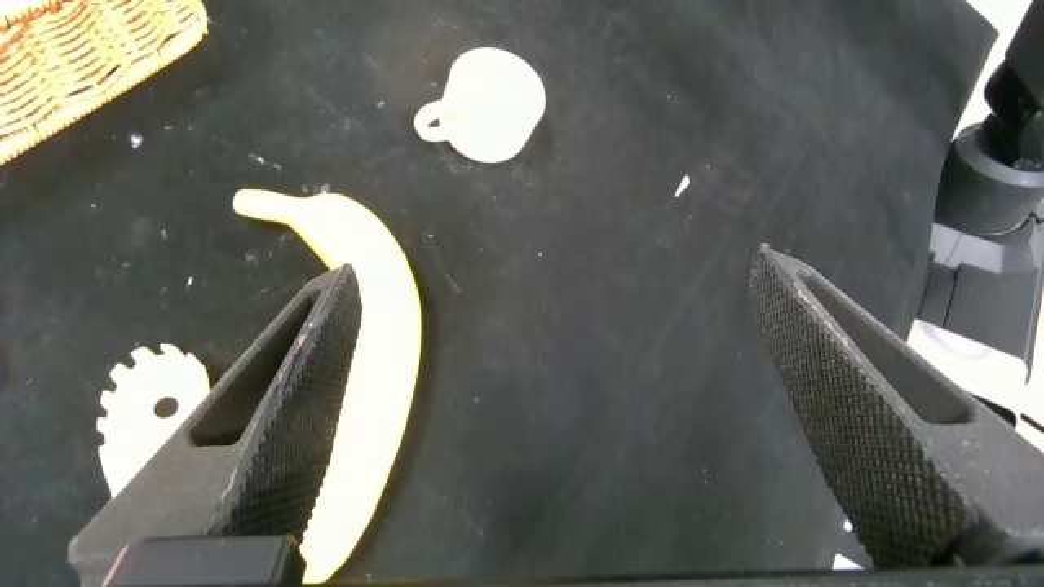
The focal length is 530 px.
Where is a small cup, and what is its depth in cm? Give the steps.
Location: (483, 116)
Edge pixels: (457, 151), (514, 56)
Apparent span = sqrt((514 - 457)^2 + (151 - 56)^2) = 111 px
Physical span: about 6.3 cm
Depth = focal length * physical span / apparent span = 530 * 6.3 / 111 = 30.1 cm
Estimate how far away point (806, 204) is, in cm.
39.3
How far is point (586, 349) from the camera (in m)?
0.295
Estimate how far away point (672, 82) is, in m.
0.392
